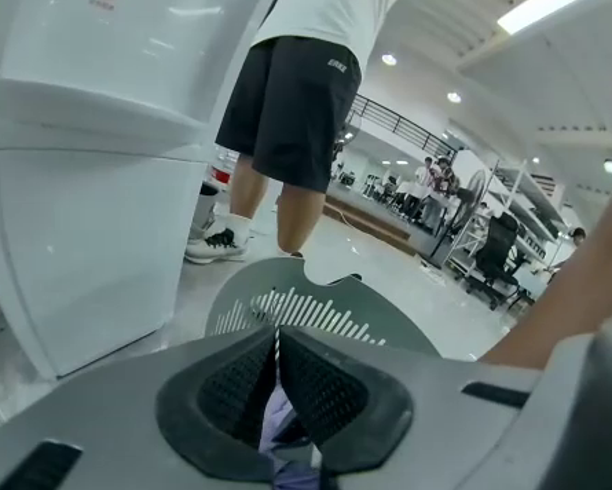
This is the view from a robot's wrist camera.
Which is more close to camera, the point at 92,154 or the point at 414,135? Use a full sentence.
Between the point at 92,154 and the point at 414,135, the lens is nearest to the point at 92,154.
Which has the larger depth value, the point at 230,260 or the point at 389,94? Use a full sentence.
In this photo, of the point at 230,260 and the point at 389,94, the more distant one is the point at 389,94.
I want to know how far the point at 217,192 is from the camera. [m] Round it. Use a full sentence.
The camera sees the point at 217,192 at a depth of 0.7 metres.
Please verify whether the lens is less than 3.4 metres from the point at 418,119. Write 1 for yes and 0 for no.
0
What distance is the point at 370,124 from the camera at? [m] Round it. Use a full sentence.
Looking through the camera, the point at 370,124 is about 5.9 metres away.
